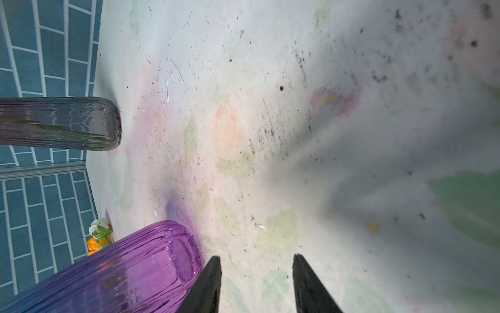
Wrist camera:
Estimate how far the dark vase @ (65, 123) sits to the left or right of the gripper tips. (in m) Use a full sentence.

The lateral offset of the dark vase @ (65, 123) from the gripper fingertips is 0.349 m left.

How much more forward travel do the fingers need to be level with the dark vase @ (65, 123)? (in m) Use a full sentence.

The gripper's remaining advance to be level with the dark vase @ (65, 123) is 0.256 m.

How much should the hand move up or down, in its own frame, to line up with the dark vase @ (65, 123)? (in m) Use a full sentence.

In the gripper frame, the vertical correction needed to align with the dark vase @ (65, 123) is 0.002 m up.

